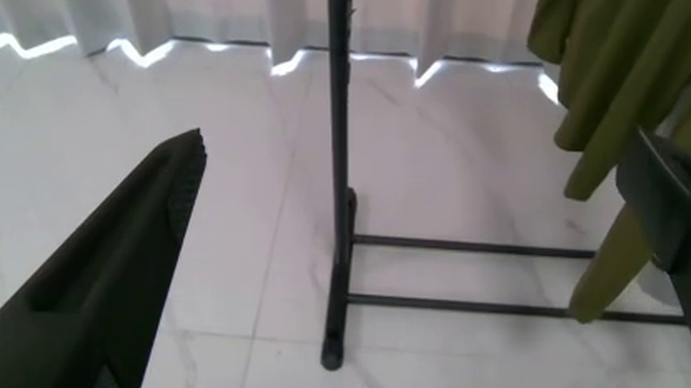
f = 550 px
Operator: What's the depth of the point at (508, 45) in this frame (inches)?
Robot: 58.5in
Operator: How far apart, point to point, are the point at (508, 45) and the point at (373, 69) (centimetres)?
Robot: 39.0cm
